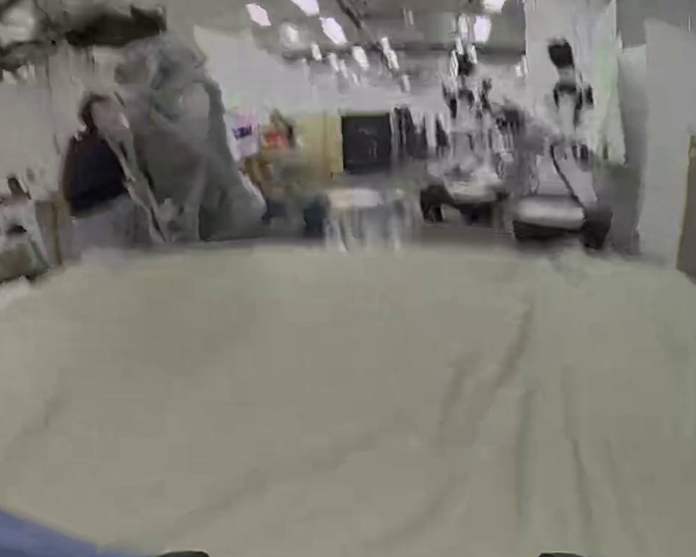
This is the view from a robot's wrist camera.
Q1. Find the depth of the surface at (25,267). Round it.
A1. Roughly 183 cm

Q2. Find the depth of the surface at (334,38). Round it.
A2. Roughly 697 cm

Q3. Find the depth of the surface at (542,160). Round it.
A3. Roughly 332 cm

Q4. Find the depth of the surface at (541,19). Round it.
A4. Roughly 465 cm

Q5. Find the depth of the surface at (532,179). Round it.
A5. Roughly 352 cm

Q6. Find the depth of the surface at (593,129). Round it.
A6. Roughly 268 cm

